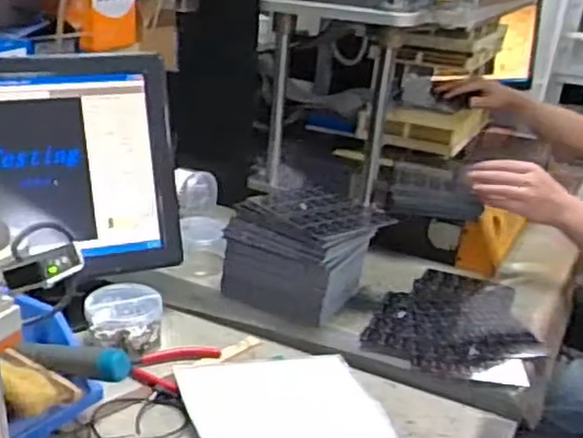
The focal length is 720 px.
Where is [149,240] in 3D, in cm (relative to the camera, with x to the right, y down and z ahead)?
(-18.9, 2.9, 93.9)

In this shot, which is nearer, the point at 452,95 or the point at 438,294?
the point at 438,294

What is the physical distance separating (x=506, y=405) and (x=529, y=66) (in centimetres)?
146.1

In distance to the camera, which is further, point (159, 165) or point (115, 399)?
point (159, 165)

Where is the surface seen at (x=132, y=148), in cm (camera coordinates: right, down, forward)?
(-20.9, -9.1, 94.2)

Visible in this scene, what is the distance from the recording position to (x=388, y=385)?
841 mm

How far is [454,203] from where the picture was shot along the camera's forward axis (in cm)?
115.9

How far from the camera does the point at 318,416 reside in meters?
0.76

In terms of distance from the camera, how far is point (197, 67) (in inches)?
53.56

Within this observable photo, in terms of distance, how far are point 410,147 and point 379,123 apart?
0.26 meters

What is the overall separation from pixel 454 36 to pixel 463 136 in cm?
24.1

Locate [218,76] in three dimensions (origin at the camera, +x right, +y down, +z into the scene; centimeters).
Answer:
(-13.4, -25.0, 131.2)

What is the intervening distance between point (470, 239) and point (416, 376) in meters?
0.33

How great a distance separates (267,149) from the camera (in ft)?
4.12

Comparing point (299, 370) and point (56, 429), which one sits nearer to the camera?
point (56, 429)

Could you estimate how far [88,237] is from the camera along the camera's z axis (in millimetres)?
898

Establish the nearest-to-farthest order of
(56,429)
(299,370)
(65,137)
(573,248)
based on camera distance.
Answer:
(56,429)
(299,370)
(65,137)
(573,248)

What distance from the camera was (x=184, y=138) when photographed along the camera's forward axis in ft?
4.54

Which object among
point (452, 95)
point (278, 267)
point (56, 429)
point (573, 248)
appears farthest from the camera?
point (452, 95)

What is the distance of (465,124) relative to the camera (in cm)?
150.8

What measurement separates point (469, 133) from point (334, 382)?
797 millimetres

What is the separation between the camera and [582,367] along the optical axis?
1.34 metres

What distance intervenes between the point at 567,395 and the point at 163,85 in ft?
3.00
